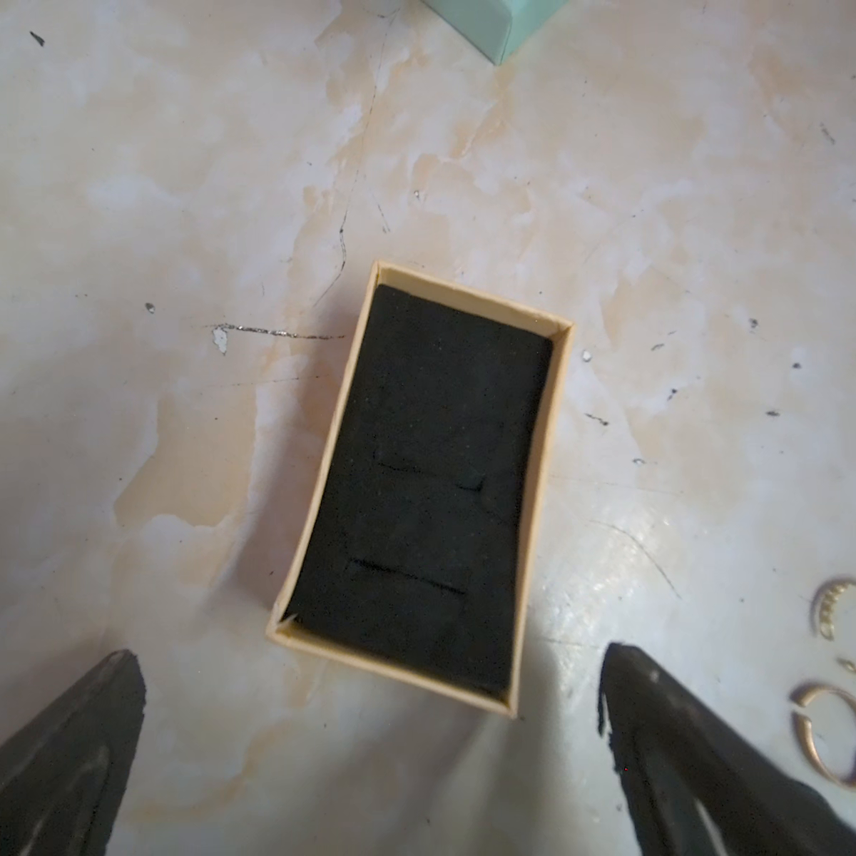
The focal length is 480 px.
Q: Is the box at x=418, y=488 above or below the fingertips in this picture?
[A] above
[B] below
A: A
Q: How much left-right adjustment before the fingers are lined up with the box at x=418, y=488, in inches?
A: 0.4 inches to the right.
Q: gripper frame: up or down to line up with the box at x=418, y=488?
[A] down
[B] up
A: B
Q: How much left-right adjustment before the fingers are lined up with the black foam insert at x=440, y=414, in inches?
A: 0.6 inches to the right.
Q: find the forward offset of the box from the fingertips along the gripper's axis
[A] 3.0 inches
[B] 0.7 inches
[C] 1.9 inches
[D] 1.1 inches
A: B
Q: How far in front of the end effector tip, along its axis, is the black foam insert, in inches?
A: 1.1 inches.
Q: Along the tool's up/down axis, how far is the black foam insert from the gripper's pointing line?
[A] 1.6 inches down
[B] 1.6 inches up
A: B
